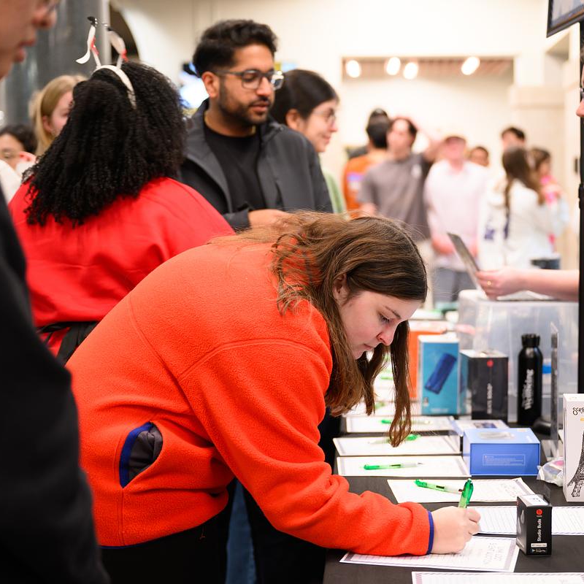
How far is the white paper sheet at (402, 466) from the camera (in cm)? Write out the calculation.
Edges: (336, 466), (466, 466)
Real span across the view ≈ 29.9 cm
Apparent span = 466 − 336 = 130 px
Focal length ≈ 810 px
Depth = focal length × real span / apparent span = 810 × 29.9 / 130 = 186.3 cm
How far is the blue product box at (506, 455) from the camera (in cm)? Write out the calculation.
Edges: (462, 452), (540, 452)
Real span across the view ≈ 17.1 cm
Apparent span = 540 − 462 = 78 px
Depth = focal length × real span / apparent span = 810 × 17.1 / 78 = 177.6 cm
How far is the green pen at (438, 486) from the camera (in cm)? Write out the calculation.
Edges: (416, 485), (469, 486)
Real span across the view ≈ 11.4 cm
Apparent span = √((469 − 416)² + (486 − 485)²) = 53 px
Depth = focal length × real span / apparent span = 810 × 11.4 / 53 = 174.2 cm
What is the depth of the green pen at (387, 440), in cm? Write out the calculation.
Edges: (370, 441), (420, 437)
Real span across the view ≈ 12.9 cm
Apparent span = √((420 − 370)² + (441 − 437)²) = 50 px
Depth = focal length × real span / apparent span = 810 × 12.9 / 50 = 209.0 cm
